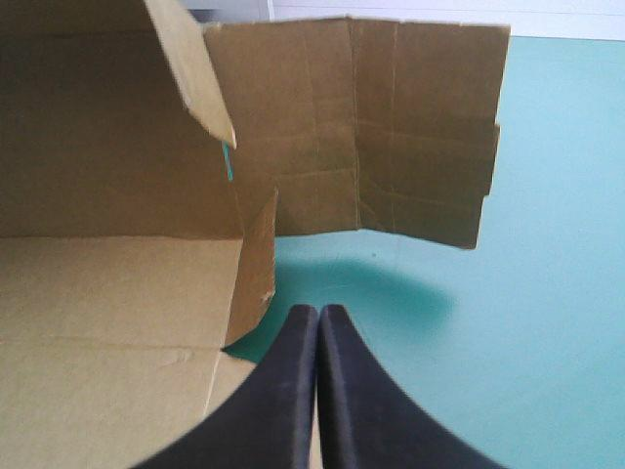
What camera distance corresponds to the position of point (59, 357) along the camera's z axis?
0.361 meters

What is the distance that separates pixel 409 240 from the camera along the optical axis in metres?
0.441

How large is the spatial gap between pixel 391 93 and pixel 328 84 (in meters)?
0.041

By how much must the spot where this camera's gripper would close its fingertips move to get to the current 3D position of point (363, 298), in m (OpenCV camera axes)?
(0.042, 0.041, 0.282)

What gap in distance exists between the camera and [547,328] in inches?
14.83

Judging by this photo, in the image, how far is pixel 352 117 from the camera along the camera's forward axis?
0.332 m

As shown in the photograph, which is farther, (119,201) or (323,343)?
(119,201)

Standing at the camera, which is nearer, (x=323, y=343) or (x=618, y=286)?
(x=323, y=343)

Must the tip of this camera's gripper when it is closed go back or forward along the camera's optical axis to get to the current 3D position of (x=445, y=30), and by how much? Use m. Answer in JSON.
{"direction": "forward", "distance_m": 0.146}

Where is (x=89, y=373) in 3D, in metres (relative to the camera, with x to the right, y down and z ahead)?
(-0.160, 0.117, 0.351)

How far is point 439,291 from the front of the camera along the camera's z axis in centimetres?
40.5

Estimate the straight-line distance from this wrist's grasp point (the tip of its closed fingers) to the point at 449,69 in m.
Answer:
0.212

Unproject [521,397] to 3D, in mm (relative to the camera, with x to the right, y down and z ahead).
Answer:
(149, 131, 344)

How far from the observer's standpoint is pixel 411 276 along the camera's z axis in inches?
16.43

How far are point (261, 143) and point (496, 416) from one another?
252mm

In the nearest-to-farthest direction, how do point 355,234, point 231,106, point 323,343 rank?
point 323,343 < point 231,106 < point 355,234

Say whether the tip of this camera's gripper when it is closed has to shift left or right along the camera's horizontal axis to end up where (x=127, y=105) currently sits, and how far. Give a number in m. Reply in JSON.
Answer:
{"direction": "left", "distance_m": 0.123}

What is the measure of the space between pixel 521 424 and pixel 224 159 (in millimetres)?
279

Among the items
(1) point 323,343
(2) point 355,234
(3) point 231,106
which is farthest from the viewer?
(2) point 355,234

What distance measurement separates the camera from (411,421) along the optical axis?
0.235 ft

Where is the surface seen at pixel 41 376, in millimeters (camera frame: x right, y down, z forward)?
(-195, 119, 352)

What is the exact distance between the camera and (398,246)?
0.438 m

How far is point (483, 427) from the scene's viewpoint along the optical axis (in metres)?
0.331

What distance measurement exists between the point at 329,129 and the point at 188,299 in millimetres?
177

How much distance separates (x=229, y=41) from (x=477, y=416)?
297mm

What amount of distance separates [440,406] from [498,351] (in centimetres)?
6.4

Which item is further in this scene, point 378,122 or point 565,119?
point 565,119
